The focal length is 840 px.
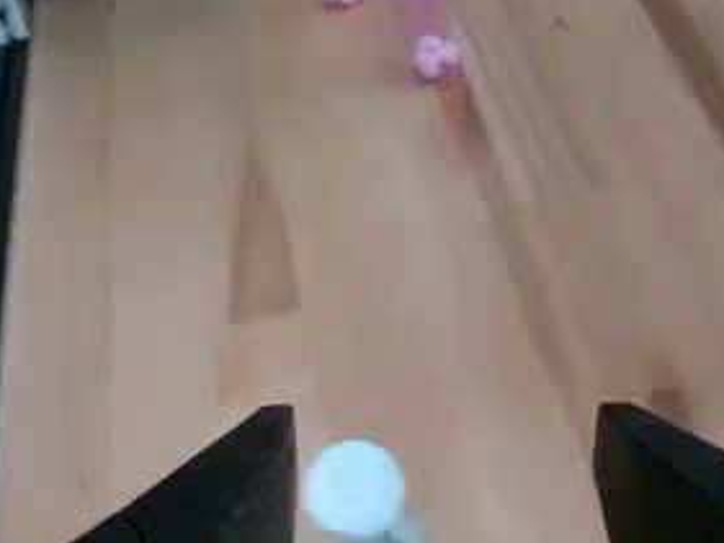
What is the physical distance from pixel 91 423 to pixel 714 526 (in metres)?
0.292

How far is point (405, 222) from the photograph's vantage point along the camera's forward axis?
1.155ft

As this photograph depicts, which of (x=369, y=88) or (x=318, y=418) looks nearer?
(x=318, y=418)

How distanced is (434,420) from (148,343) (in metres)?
0.126

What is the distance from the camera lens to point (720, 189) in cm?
32.6

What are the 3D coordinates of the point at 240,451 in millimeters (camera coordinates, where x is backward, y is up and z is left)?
(-89, -19, 13)

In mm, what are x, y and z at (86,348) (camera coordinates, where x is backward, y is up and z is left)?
(-352, -32, 115)

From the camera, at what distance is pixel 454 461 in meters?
0.286

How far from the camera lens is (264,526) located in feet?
0.276

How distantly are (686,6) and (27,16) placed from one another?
0.375 metres

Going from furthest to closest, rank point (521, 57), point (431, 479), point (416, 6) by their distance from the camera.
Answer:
point (521, 57), point (416, 6), point (431, 479)

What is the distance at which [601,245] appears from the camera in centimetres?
32.3

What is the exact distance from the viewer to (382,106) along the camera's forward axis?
0.396 meters

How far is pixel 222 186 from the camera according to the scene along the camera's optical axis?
38.9cm

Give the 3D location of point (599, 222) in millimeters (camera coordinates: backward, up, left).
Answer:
(-330, 19, -94)

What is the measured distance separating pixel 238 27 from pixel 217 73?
0.118 ft

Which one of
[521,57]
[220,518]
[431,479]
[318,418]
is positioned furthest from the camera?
[521,57]

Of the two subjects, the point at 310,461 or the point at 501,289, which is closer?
the point at 310,461

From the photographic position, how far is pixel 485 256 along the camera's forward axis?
13.11 inches

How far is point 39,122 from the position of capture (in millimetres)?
448

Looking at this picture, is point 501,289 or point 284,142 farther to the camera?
point 284,142

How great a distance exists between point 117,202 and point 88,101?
0.268ft

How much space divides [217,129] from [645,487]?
352 mm
